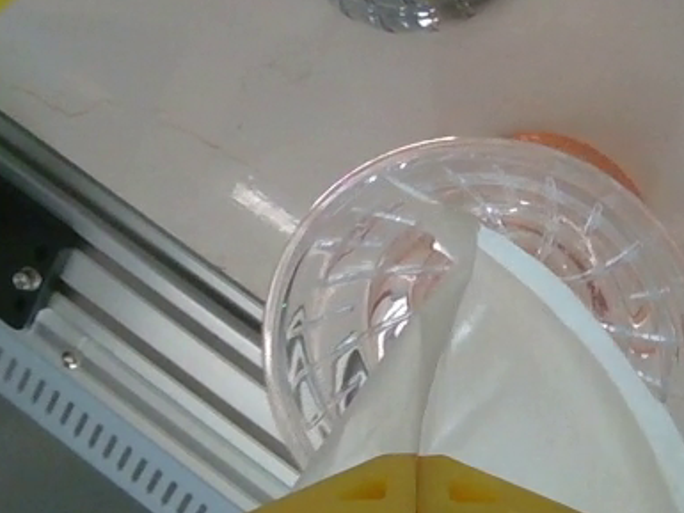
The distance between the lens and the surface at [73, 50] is thirty-seven centimetres.
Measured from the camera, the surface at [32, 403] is forty-three centimetres away.
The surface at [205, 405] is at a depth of thirty-nine centimetres.
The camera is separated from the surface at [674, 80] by twenty-eight centimetres.
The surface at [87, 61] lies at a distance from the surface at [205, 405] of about nineteen centimetres.
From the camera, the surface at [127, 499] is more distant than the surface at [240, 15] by nine centimetres.
